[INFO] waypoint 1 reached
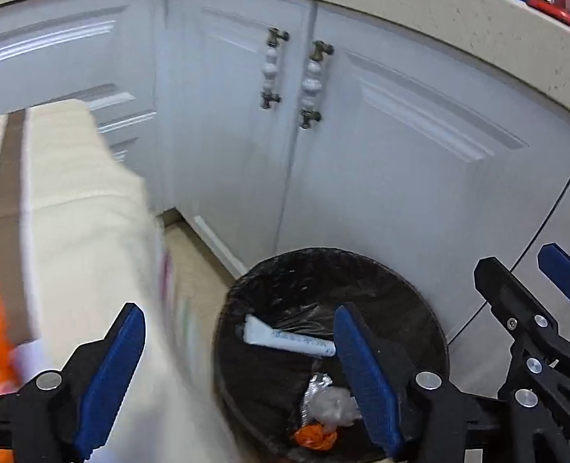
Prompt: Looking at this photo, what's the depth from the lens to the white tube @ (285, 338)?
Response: Approx. 0.429 m

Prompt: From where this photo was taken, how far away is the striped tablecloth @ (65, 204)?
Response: Approx. 0.220 m

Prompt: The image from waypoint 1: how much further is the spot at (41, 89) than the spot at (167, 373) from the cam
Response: Approx. 0.377 m

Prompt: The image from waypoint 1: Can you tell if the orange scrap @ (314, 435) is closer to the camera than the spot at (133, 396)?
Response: No

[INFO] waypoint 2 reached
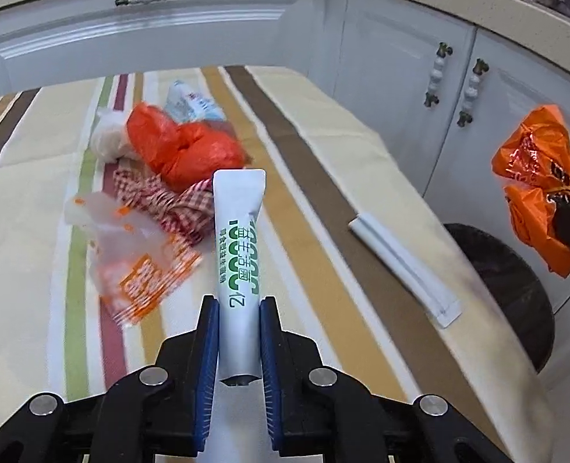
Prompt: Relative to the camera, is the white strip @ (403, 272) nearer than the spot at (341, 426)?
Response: No

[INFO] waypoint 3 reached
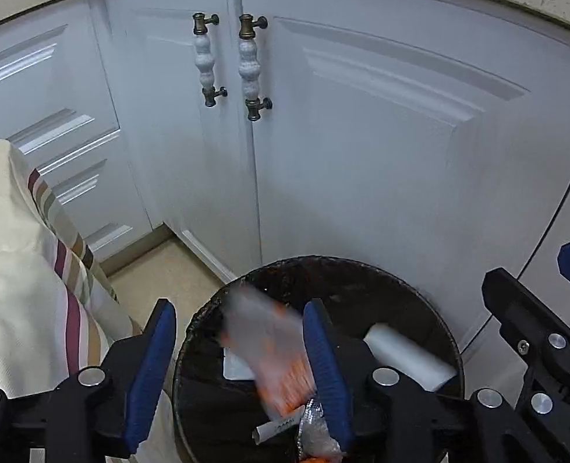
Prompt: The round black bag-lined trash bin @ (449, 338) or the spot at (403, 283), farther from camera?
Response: The spot at (403, 283)

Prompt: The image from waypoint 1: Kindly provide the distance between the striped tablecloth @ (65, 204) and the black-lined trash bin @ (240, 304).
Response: Approx. 0.243 m

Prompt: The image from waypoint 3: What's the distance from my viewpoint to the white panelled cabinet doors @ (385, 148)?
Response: Approx. 0.304 m

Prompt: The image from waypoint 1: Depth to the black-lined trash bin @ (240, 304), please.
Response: Approx. 0.414 m

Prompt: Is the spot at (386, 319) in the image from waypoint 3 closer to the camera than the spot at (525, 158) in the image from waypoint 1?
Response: No

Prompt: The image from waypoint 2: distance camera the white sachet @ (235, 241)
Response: Approx. 0.144 m

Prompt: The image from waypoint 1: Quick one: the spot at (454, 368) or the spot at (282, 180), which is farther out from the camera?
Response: The spot at (282, 180)

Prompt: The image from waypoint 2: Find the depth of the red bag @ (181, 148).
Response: Approx. 0.222 m

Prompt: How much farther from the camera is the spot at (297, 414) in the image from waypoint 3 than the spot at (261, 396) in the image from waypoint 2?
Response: 0.204 m

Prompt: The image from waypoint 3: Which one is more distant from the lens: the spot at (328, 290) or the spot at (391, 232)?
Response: The spot at (328, 290)

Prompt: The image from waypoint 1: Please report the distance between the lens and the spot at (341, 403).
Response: Approx. 0.411 m

